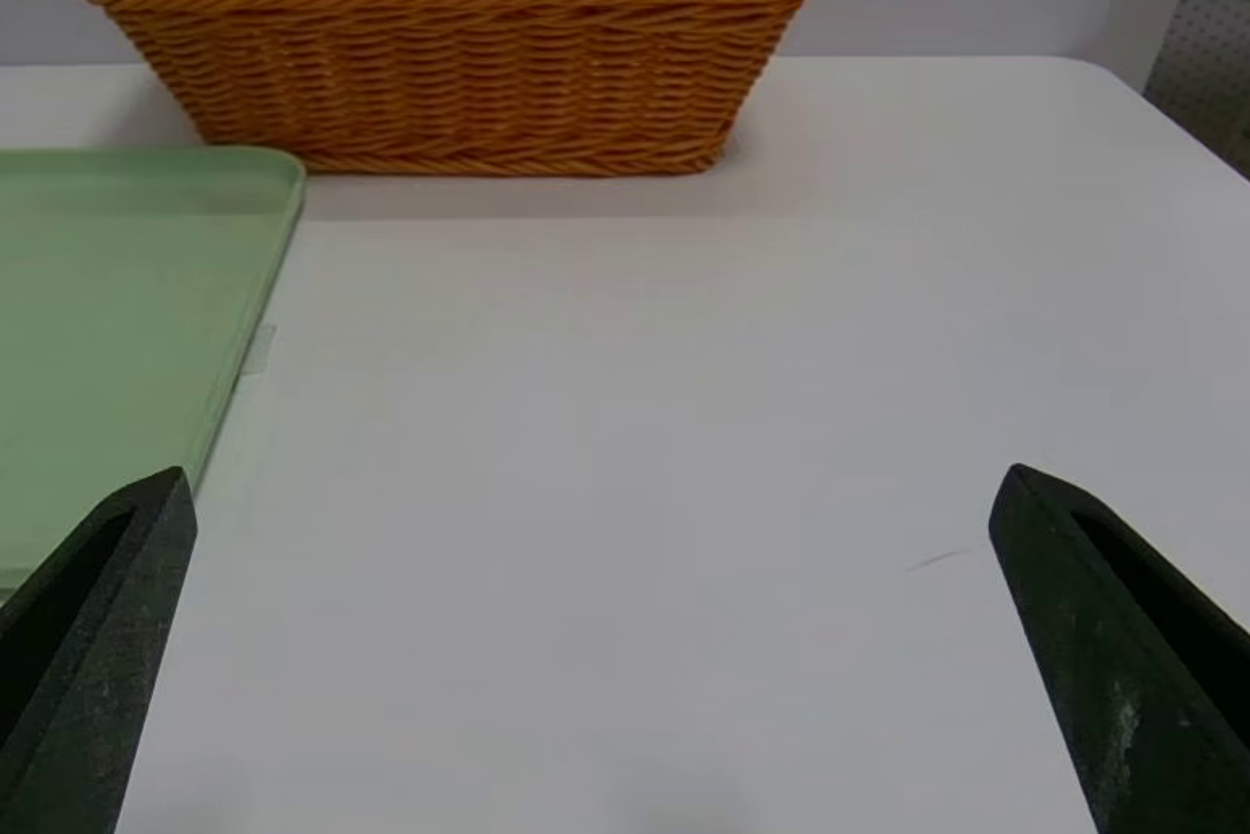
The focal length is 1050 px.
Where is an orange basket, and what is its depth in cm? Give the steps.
Pixel: (379, 65)
Opposite edges: (154, 66), (762, 66)
Span in the image = 762 - 154 = 608 px
Real span ≈ 24.2 cm
Depth = focal length * real span / span in the image = 1050 * 24.2 / 608 = 41.8 cm
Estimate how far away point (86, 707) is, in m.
0.086
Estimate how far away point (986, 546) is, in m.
0.274
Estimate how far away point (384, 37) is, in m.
0.396
